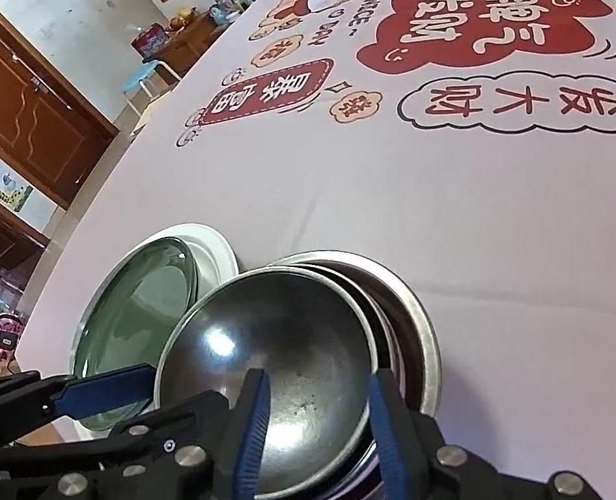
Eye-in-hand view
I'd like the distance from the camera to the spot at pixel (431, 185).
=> around 27.5 cm
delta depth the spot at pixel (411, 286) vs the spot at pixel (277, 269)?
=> around 4.6 cm
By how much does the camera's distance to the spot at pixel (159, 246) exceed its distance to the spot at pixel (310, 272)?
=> around 15.3 cm
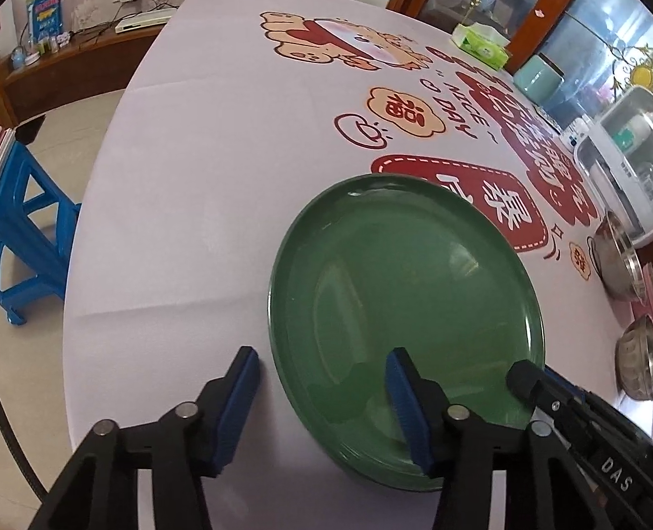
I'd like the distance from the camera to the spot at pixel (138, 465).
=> around 5.8 cm
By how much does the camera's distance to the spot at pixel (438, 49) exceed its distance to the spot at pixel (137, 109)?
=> around 27.9 cm
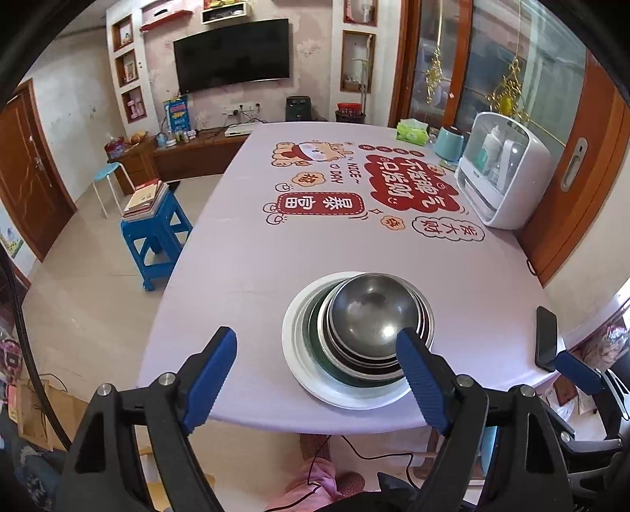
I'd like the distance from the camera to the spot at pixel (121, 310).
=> around 115.6 cm
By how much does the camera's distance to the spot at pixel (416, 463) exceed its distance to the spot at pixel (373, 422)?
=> around 44.3 cm
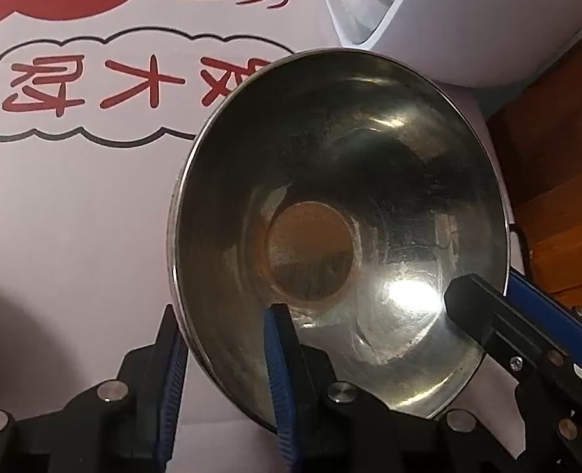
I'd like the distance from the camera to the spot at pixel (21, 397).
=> around 14.0 cm
